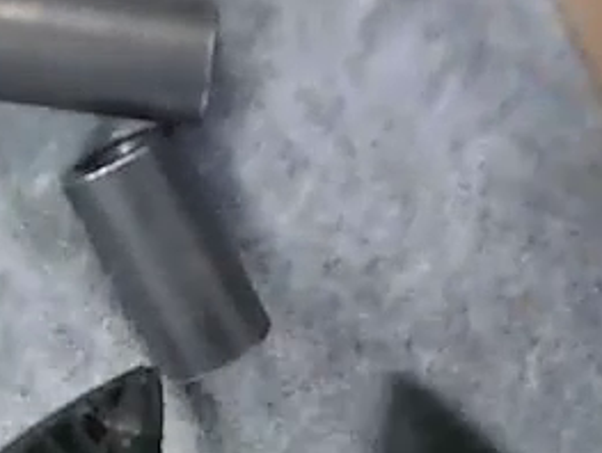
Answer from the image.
depth from camera for the dark sleeve seen at x=165, y=250
In centimetres, please. A rough figure will do. Tell me briefly.
Answer:
About 15 centimeters from the camera.
depth from camera for the point at x=165, y=154
In centimetres, please. A rough figure will do. Tell me briefly.
Answer:
The depth is 15 centimeters.
Report the depth value at the point at x=509, y=252. In centimetres, please. A rough figure will do. Tell me briefly.
Answer:
About 16 centimeters from the camera.
what is distance of the point at x=12, y=362 to the camera
In centimetres, please. A rough figure will do. Tell me briefly.
Answer:
It's roughly 15 centimeters from the lens.
Compute the depth of the point at x=440, y=117 in camera coordinates. In centimetres, please. A rough figure will do. Tell me briefly.
Answer:
16 centimeters.
